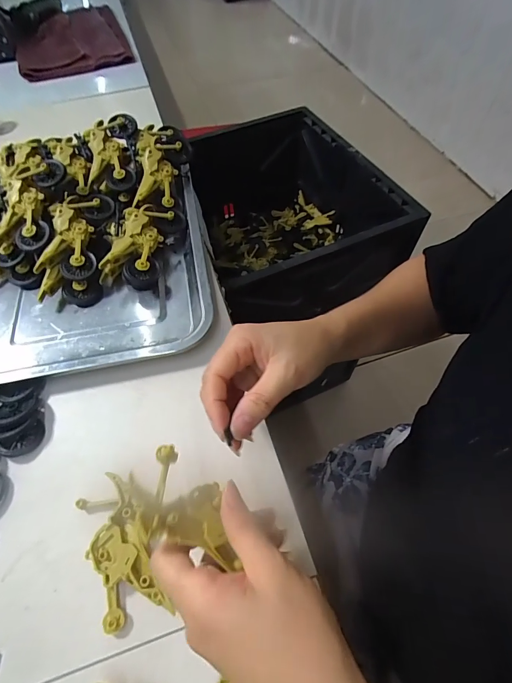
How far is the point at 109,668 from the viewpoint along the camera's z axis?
0.733 feet

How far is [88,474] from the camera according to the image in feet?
0.940

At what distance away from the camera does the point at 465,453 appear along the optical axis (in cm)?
40.1

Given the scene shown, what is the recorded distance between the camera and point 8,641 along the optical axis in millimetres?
232

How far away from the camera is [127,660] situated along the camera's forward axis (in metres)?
0.225

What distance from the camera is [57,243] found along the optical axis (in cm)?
36.6

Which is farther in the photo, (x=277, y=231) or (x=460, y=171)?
(x=460, y=171)

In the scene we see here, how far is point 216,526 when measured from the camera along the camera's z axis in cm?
20.6

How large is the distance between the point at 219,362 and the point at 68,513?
0.590 ft

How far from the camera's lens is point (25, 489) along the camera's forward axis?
28.2cm

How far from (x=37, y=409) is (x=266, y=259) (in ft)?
1.904

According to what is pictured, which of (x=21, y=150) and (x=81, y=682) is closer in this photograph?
(x=81, y=682)

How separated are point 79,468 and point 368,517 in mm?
335

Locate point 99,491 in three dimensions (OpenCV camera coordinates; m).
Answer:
(-0.127, 0.121, 0.278)

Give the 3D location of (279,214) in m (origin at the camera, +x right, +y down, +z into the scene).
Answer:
(0.061, -0.327, 0.879)

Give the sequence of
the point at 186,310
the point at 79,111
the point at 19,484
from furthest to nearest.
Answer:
the point at 79,111
the point at 186,310
the point at 19,484

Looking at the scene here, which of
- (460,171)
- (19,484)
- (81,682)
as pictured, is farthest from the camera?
(460,171)

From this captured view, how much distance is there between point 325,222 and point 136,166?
1.649 ft

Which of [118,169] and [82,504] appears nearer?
[82,504]

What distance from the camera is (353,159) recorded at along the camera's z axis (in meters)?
0.696

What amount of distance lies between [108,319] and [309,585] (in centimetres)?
30.5

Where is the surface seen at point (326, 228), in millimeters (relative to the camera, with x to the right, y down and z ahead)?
(171, -275, 835)

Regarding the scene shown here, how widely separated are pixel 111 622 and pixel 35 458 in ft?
0.471
